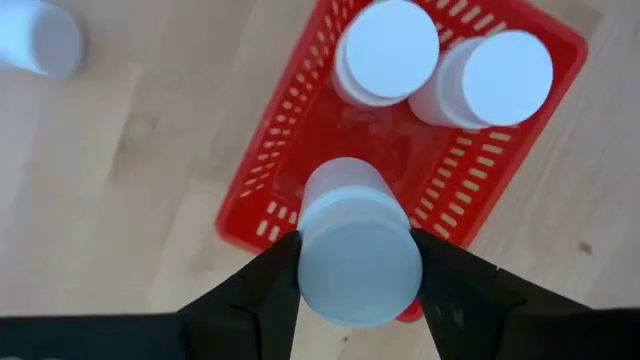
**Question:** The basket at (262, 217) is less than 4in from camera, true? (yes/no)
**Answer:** No

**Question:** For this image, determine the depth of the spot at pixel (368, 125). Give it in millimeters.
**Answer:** 195mm

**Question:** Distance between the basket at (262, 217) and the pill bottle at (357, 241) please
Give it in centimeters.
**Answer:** 9.0cm

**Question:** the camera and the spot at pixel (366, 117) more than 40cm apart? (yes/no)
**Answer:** No

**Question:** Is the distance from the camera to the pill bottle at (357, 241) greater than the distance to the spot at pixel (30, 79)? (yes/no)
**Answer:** No

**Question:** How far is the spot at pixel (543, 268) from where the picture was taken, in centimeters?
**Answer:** 21.8cm

